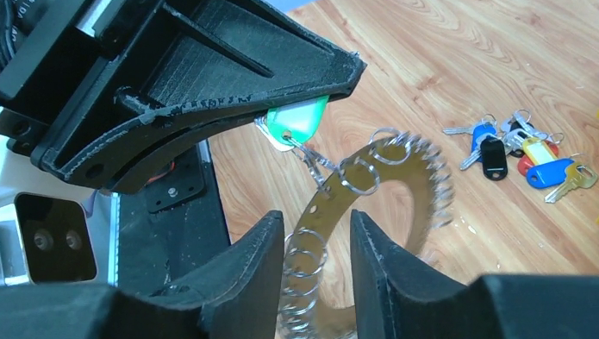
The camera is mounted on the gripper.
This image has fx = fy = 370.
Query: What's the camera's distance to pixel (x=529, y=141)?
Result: 34.8 centimetres
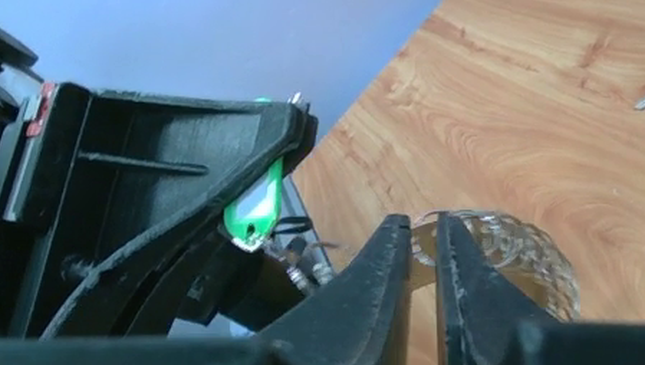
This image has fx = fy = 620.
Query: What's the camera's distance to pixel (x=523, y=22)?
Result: 56.0 centimetres
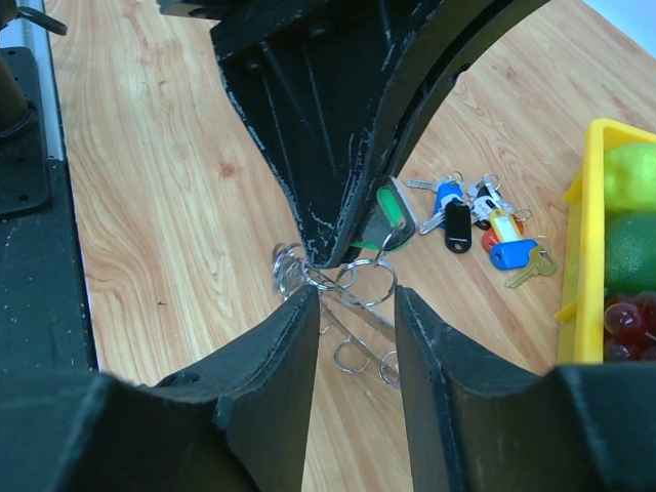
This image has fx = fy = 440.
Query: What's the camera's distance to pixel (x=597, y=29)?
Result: 58.4 centimetres
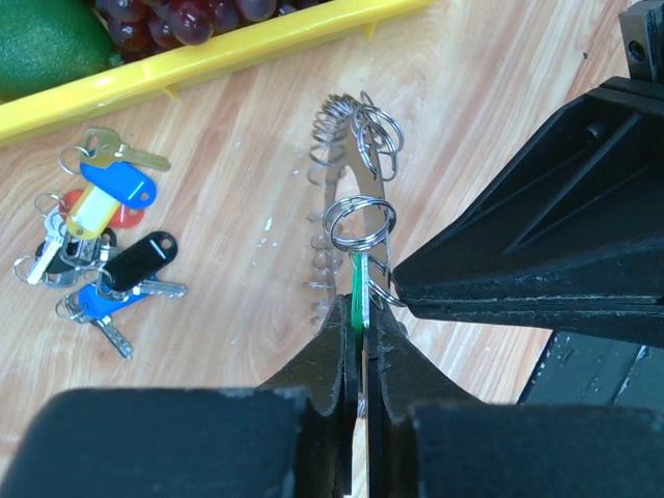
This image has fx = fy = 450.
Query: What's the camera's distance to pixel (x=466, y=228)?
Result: 13.5 centimetres
